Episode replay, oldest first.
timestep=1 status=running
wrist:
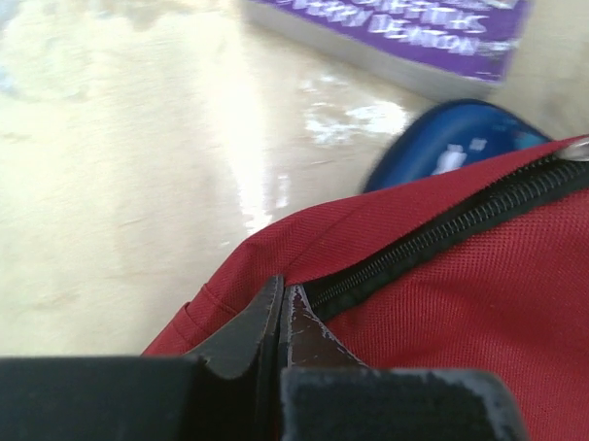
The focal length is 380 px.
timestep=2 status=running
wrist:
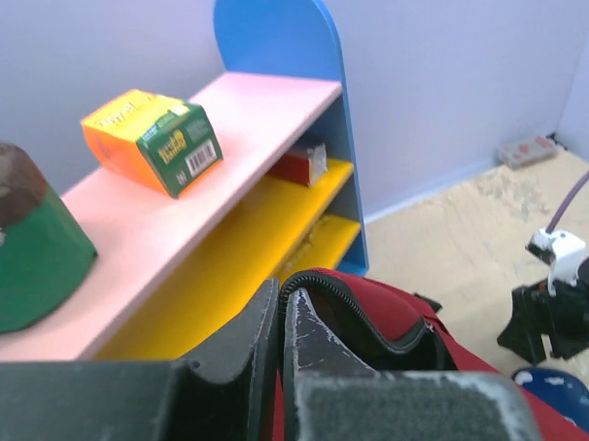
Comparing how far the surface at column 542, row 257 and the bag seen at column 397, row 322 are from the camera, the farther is the surface at column 542, row 257.
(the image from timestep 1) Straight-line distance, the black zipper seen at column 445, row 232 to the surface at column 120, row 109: 17.3 cm.
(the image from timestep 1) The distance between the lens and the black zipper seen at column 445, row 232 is 13.1 cm.
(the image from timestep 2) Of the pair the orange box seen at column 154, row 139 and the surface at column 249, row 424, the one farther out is the orange box seen at column 154, row 139.
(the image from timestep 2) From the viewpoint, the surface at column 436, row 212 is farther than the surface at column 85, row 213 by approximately 43.8 cm.
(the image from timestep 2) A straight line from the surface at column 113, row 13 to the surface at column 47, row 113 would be 17.0 cm long.
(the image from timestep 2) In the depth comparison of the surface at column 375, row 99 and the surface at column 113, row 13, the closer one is the surface at column 113, row 13.
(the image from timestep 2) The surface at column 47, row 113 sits 54.1 cm from the camera.
